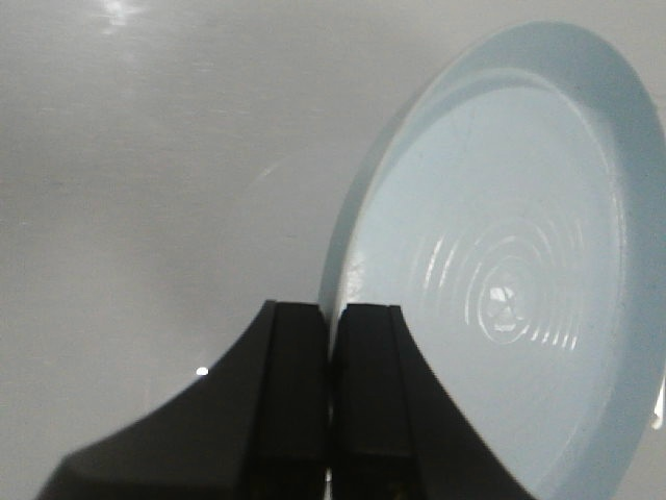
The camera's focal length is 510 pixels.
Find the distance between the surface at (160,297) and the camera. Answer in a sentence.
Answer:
The distance between the camera and the surface at (160,297) comes out to 212 mm.
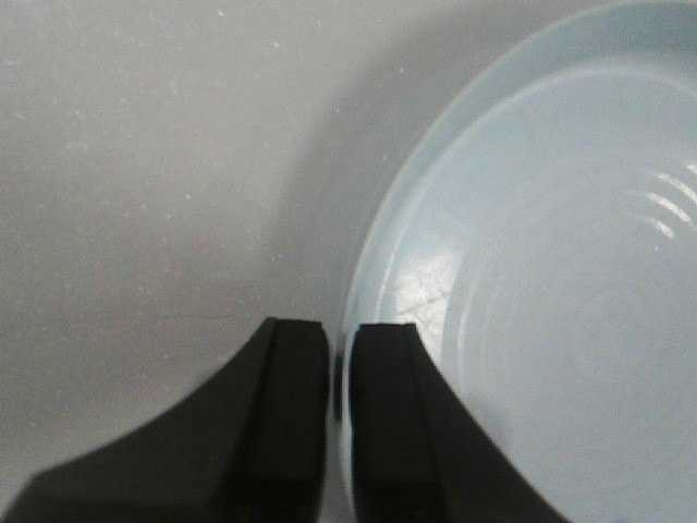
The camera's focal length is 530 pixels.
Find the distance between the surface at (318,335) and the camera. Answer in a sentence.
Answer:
The distance between the camera and the surface at (318,335) comes out to 107 mm.
